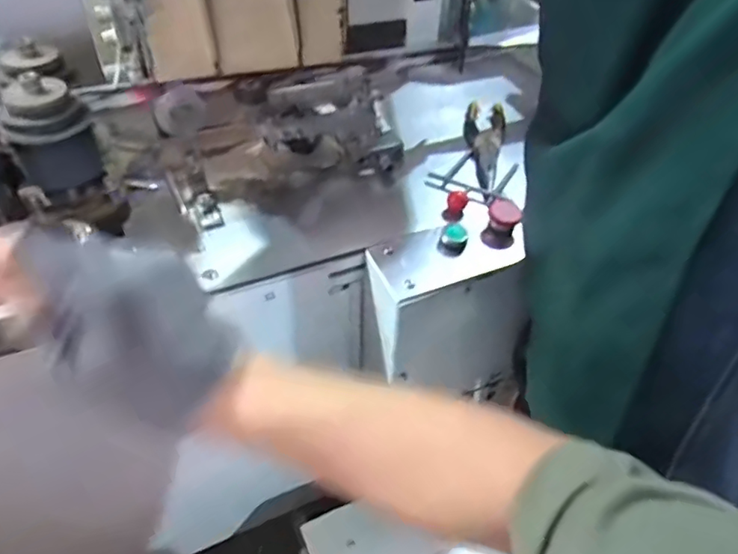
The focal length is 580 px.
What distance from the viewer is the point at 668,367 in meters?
0.331

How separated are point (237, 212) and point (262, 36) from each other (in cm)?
18.0

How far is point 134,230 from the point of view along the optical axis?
580 millimetres

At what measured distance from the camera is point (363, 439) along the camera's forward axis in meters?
0.309

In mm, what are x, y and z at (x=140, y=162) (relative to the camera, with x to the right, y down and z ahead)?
(-251, -126, 654)

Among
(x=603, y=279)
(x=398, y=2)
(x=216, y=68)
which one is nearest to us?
(x=603, y=279)

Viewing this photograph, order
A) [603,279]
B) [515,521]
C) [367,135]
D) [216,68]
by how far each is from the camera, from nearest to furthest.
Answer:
[515,521], [603,279], [216,68], [367,135]

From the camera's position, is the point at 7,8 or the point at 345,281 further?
the point at 7,8

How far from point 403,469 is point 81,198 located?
42.3 cm

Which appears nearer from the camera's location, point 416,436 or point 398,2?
point 416,436

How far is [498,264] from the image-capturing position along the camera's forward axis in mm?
586

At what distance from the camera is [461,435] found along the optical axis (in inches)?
12.37

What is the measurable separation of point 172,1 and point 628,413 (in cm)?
51.1

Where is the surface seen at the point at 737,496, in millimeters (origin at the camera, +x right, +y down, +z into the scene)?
(260, 155, 395)

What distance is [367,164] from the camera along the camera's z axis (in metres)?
0.703

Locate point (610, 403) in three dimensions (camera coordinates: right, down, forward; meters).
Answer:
(0.158, 0.083, 0.371)

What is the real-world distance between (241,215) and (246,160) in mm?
105

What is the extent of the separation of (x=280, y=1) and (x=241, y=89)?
0.308 ft

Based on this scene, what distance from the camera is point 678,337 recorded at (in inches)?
12.38

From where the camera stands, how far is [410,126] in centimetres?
85.2

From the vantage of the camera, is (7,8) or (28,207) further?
(7,8)

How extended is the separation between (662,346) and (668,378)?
25 millimetres

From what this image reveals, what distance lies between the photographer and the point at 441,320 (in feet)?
2.557
